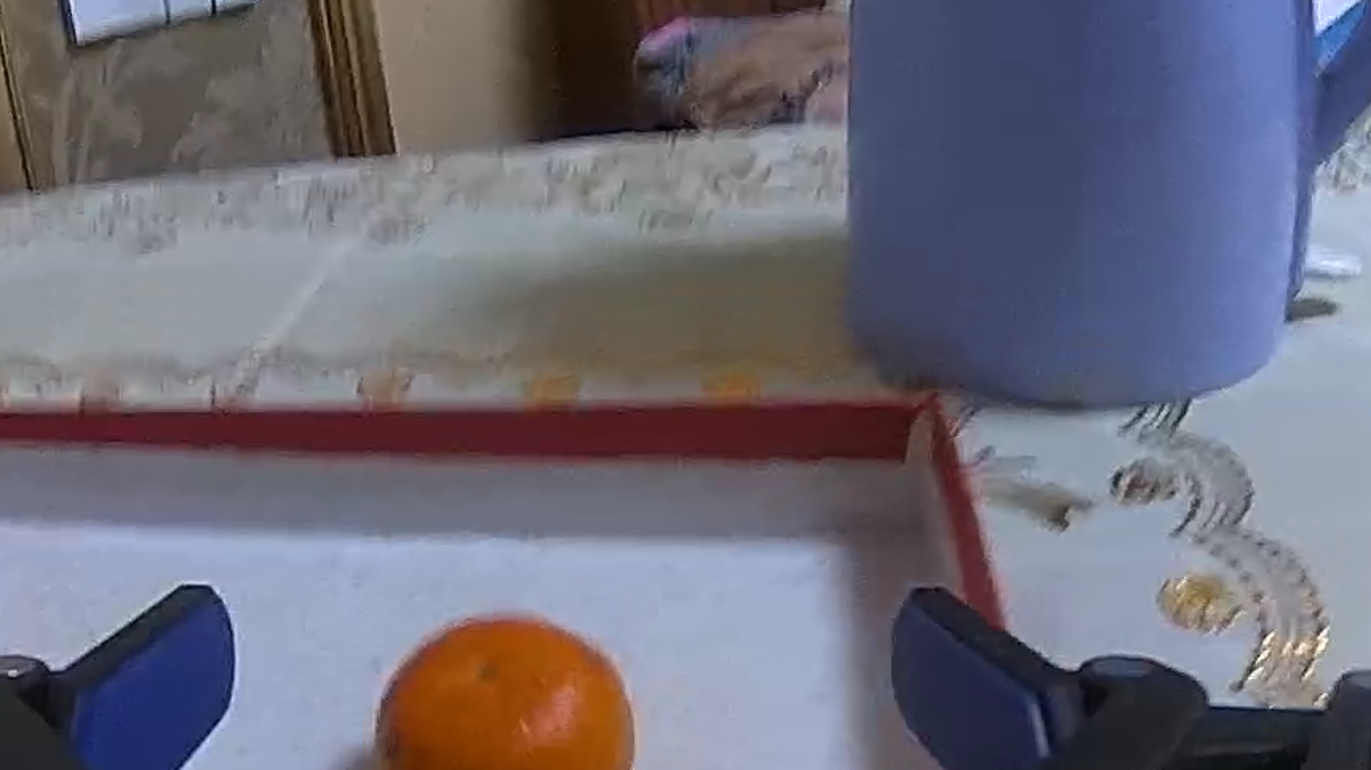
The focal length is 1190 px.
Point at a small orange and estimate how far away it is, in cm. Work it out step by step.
Position in the image: (502, 732)
Edges: (376, 742), (631, 742)
Span in the image = 631 - 376 = 255 px
True span ≈ 4.3 cm
Depth = focal length × true span / span in the image = 1190 × 4.3 / 255 = 20.1 cm
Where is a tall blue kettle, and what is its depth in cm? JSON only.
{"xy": [1088, 125], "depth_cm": 29.7}
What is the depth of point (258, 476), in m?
0.29
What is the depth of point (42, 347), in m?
0.44
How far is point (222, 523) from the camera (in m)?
0.30
